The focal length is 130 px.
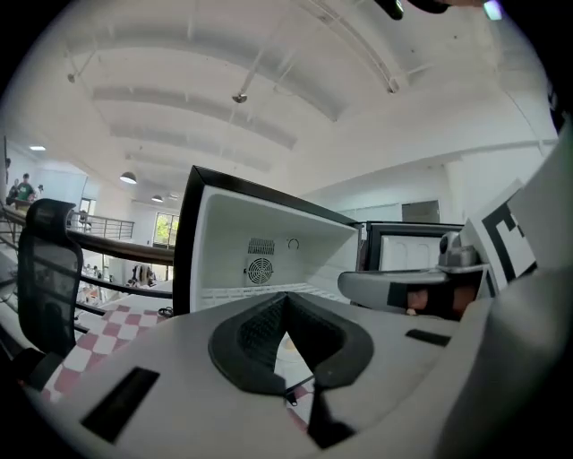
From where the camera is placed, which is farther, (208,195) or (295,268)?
(295,268)

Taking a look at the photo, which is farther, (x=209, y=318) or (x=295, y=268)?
(x=295, y=268)

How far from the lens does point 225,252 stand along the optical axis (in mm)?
344

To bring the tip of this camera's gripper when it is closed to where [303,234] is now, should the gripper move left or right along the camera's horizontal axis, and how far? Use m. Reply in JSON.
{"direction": "right", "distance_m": 0.048}

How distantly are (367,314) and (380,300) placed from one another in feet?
0.148

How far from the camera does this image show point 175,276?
0.125 meters

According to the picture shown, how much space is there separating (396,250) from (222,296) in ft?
1.424

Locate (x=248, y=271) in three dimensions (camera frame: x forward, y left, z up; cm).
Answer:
(37.7, 11.0, -12.5)

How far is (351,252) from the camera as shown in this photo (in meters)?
0.352

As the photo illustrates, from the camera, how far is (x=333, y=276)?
38.5cm

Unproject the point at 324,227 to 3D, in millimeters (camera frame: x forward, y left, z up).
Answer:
(298, -87, 3)

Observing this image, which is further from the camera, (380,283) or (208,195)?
(208,195)

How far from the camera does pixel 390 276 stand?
9.2 centimetres

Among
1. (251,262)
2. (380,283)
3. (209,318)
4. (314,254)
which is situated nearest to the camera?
(209,318)

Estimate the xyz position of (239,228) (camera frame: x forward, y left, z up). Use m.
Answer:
(0.360, 0.129, 0.001)

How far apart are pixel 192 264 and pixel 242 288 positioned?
24.0 cm

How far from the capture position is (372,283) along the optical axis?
0.100 metres

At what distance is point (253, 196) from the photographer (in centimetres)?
18.1

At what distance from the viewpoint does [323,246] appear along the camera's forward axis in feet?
1.411

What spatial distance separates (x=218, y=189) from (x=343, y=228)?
27.1 centimetres

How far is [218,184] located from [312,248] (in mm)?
381

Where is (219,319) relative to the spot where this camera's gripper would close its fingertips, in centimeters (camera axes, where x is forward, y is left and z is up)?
(-4.9, 4.4, 0.4)

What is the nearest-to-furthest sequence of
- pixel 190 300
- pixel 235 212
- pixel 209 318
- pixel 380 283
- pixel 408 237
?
pixel 209 318, pixel 380 283, pixel 190 300, pixel 235 212, pixel 408 237

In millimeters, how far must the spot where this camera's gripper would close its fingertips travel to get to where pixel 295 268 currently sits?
379

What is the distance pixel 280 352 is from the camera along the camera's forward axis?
0.319m

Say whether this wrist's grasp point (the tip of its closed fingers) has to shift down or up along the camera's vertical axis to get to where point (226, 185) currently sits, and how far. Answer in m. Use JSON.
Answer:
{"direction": "up", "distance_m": 0.109}

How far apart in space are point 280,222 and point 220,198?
0.468 feet
